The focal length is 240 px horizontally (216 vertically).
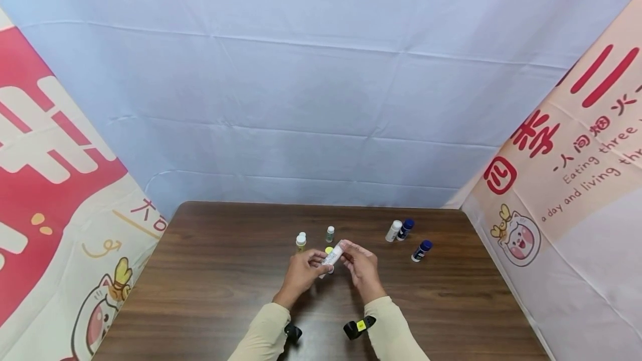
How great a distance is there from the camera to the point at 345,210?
33.90 inches

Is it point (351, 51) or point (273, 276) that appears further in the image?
point (273, 276)

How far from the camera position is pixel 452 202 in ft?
2.746

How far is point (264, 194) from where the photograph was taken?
80.2 cm

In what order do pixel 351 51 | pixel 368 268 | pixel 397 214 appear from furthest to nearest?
1. pixel 397 214
2. pixel 368 268
3. pixel 351 51

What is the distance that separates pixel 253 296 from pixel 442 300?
490 mm

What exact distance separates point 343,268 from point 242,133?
0.491m

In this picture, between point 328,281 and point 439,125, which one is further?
point 328,281

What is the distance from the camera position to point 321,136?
603 mm

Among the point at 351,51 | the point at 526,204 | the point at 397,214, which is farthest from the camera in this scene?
the point at 397,214

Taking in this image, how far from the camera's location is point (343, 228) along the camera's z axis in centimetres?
78.3

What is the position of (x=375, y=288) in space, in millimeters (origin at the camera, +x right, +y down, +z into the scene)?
(120, 240, 477)

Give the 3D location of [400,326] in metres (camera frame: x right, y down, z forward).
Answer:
(0.153, 0.290, 0.427)

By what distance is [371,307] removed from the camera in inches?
17.93

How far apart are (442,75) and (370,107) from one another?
0.152m

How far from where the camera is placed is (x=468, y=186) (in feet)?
2.503

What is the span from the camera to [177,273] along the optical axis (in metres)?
0.668

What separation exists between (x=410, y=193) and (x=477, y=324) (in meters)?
0.410

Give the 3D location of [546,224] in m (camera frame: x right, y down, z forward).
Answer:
(0.502, 0.107, 0.519)

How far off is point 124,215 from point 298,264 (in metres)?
0.503

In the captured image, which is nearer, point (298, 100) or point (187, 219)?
point (298, 100)

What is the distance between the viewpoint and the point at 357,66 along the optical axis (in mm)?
472

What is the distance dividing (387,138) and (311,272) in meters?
0.398
